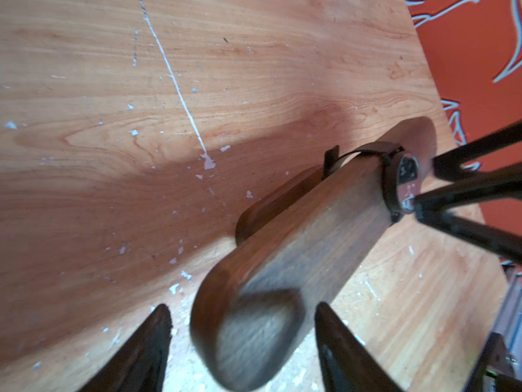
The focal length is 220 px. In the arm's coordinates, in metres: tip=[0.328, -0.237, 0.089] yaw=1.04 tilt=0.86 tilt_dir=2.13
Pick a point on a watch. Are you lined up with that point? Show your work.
Watch: at (398, 179)
Spot straight below the gripper: (240, 313)
Error right in the picture ≈ 0.099 m
Error up in the picture ≈ 0.066 m
Picture right, in the arm's axes = (cos(yaw), sin(yaw)) = (cos(1.04), sin(1.04)) = (0.506, 0.862)
Picture up, in the arm's axes = (-sin(yaw), cos(yaw)) = (-0.862, 0.506)
Move = error right × picture right + error up × picture up = 0.099 × (0.506, 0.862) + 0.066 × (-0.862, 0.506) = (-0.007, 0.119) m
New position = tip + move = (0.328, -0.237) + (-0.007, 0.119) = (0.321, -0.118) m
Distance to move = √((-0.007)² + 0.119²) = 0.119 m
Lined up (within 0.02 m)? 0.119 ≥ 0.02, so no
